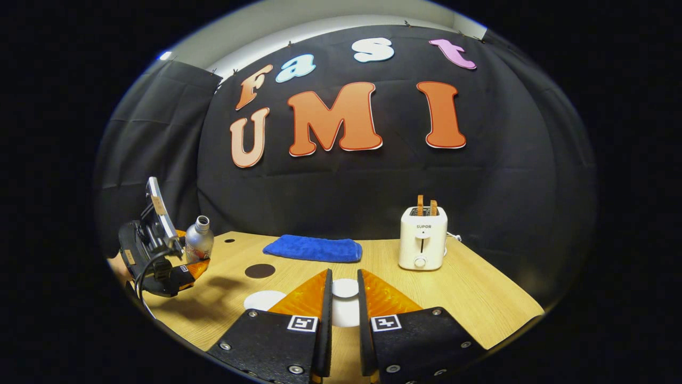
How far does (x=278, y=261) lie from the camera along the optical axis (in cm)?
49.6

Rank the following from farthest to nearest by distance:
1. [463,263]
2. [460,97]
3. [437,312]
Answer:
1. [460,97]
2. [463,263]
3. [437,312]

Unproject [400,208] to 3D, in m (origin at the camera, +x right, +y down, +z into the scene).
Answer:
(0.204, 0.051, 0.576)

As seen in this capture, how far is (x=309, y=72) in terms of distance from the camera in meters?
0.60

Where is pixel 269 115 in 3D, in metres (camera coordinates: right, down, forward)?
(-0.354, -0.441, 0.680)

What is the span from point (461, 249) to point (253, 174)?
3.016 ft

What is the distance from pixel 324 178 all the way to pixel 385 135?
0.28 metres

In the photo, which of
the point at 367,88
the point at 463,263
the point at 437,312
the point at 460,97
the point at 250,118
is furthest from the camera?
the point at 250,118

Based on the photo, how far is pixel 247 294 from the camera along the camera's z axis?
0.966 feet

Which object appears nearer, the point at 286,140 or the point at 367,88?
the point at 367,88

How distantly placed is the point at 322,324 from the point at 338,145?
60.1 centimetres

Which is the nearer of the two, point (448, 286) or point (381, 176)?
point (448, 286)

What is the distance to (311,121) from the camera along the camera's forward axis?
61.3cm

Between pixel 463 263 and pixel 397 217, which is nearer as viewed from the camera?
pixel 463 263

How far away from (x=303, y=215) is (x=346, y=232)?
0.636 ft

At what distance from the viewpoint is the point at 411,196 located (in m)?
0.55

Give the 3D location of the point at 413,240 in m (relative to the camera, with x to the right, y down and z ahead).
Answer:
(0.167, 0.120, 0.367)

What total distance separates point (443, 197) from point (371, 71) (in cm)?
62.1

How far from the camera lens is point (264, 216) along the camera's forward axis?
0.74 meters

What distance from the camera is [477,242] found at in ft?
1.57

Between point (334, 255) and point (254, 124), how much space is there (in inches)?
30.97

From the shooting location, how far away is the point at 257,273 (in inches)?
15.97

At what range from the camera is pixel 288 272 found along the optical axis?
0.43 m
